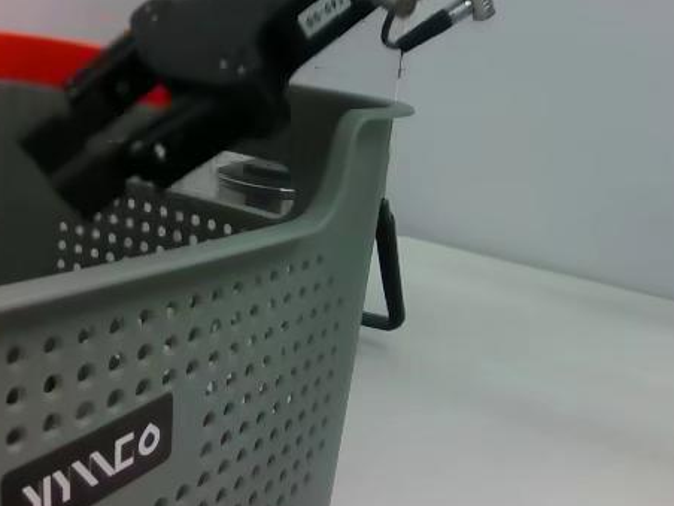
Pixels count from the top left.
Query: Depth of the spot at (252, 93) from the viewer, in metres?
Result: 0.366 metres.
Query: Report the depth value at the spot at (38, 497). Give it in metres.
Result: 0.229 metres.
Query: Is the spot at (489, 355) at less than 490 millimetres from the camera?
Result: No.
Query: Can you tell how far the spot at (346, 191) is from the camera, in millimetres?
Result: 320 millimetres.
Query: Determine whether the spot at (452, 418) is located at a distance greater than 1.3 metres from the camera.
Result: No.
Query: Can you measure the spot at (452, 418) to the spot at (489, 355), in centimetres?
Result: 11.9 centimetres.
